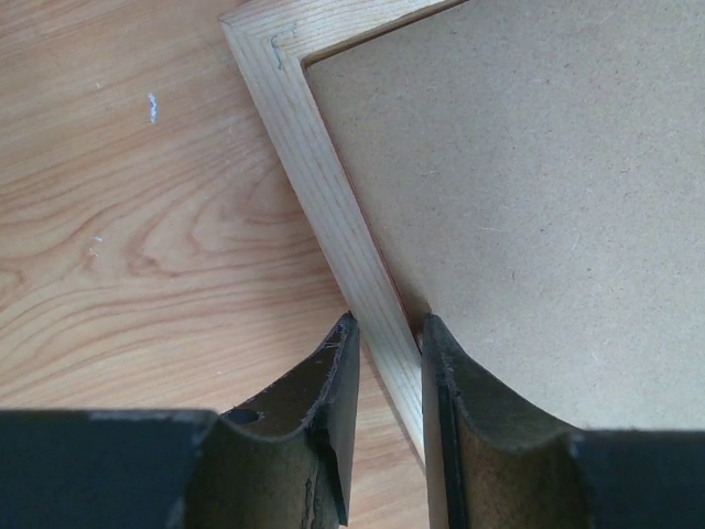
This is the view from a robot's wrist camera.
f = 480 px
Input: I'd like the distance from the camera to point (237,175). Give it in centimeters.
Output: I'd say 13.8 centimeters.
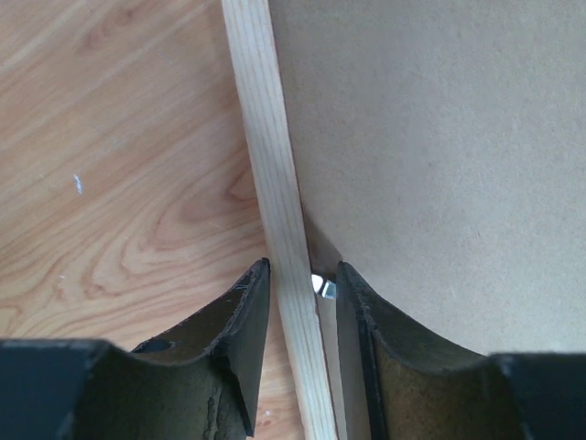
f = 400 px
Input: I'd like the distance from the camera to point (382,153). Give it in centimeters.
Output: I'd say 14.1 centimeters.
